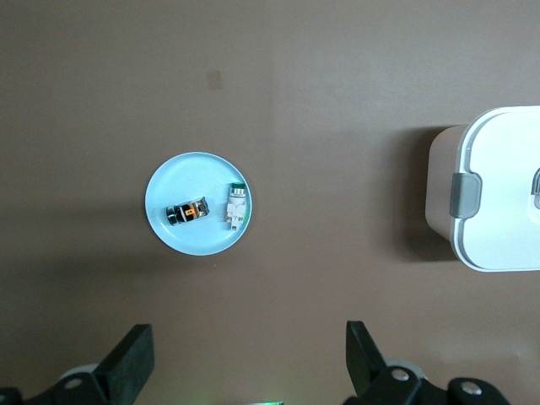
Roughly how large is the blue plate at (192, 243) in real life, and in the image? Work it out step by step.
True size ≈ 18.8 cm
Edge pixels: (144, 203), (251, 203)
Size in the image = 251 - 144 = 107 px
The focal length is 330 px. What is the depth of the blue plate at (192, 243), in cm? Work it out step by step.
Distance from the camera = focal length · true size / size in the image = 330 · 18.8 / 107 = 58.0 cm
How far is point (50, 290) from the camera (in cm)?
60.6
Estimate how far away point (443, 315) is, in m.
0.663
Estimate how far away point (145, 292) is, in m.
0.619
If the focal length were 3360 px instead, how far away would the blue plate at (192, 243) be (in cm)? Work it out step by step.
Distance from the camera = focal length · true size / size in the image = 3360 · 18.8 / 107 = 590.4 cm
